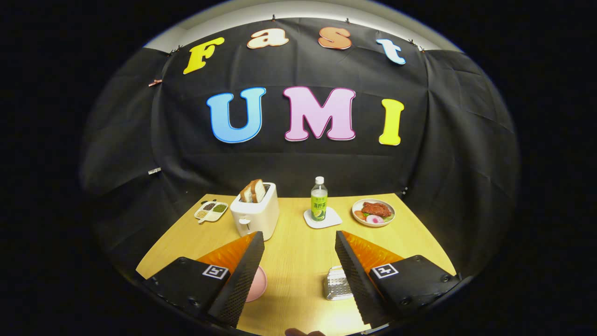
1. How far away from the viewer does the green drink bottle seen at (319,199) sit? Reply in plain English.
The camera sees the green drink bottle seen at (319,199) at a depth of 545 millimetres.
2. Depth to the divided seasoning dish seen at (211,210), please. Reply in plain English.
Seen from the camera, the divided seasoning dish seen at (211,210) lies at a depth of 659 millimetres.
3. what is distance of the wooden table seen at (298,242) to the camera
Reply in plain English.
The z-distance from the camera to the wooden table seen at (298,242) is 491 millimetres.
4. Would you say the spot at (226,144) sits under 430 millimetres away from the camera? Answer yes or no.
no
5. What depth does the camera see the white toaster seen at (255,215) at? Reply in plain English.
Relative to the camera, the white toaster seen at (255,215) sits at a depth of 444 millimetres.
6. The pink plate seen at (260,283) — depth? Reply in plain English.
The camera is separated from the pink plate seen at (260,283) by 302 millimetres.
